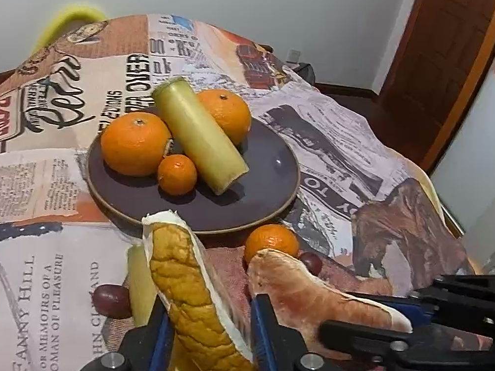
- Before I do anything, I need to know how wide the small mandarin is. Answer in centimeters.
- 3.3 centimetres wide.
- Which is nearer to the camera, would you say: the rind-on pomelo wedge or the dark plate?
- Looks like the rind-on pomelo wedge.
